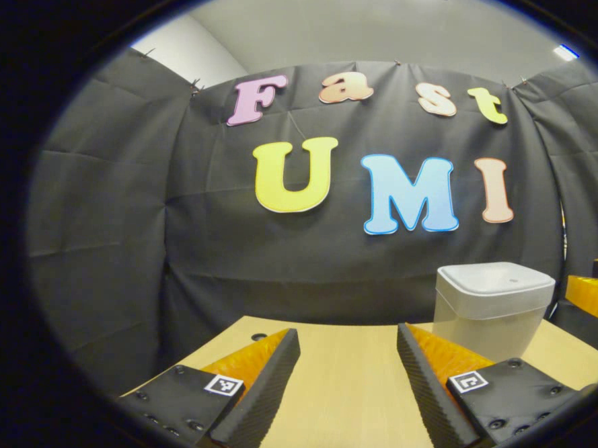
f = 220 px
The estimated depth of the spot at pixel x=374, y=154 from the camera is 77.8 cm.
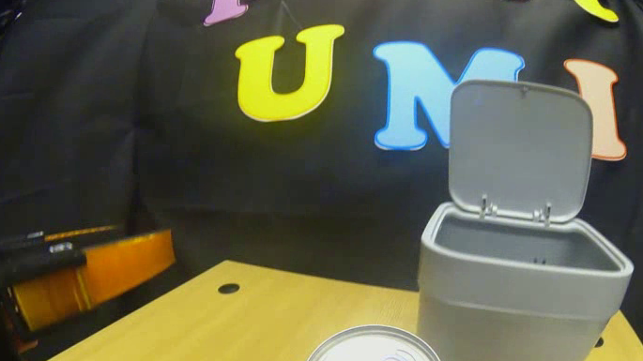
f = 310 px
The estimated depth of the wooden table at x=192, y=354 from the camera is 41.7 cm.
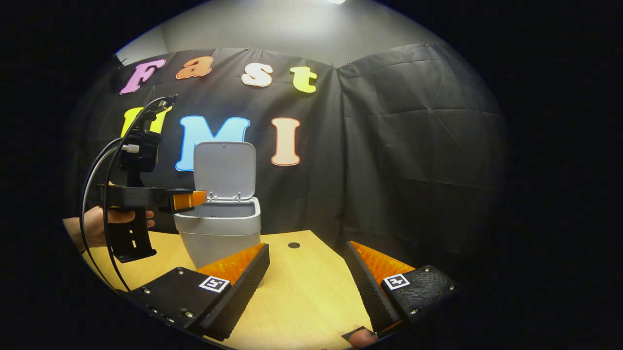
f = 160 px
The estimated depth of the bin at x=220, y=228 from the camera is 27.5 cm.
